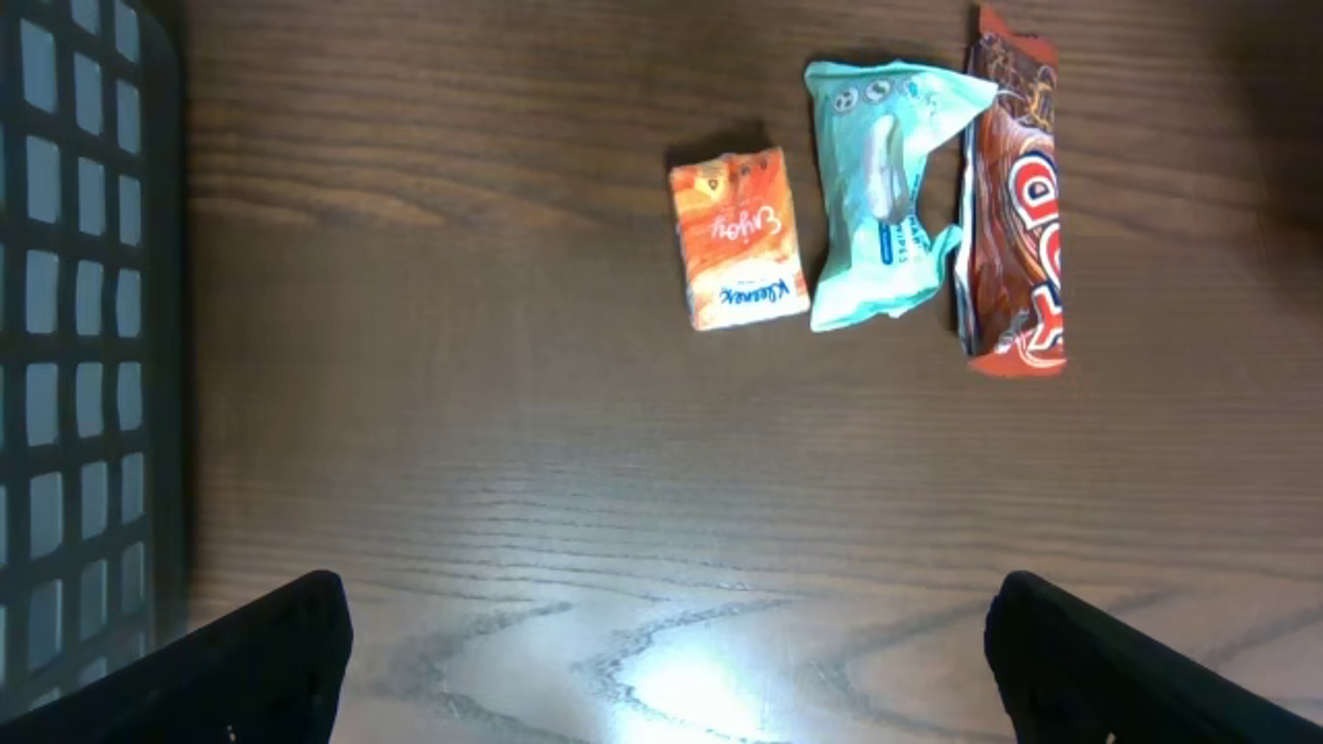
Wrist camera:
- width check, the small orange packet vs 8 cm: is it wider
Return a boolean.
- false
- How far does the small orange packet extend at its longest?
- about 7.4 cm
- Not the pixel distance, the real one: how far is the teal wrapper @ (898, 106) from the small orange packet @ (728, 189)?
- about 7.9 cm
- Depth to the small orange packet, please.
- about 29.5 cm
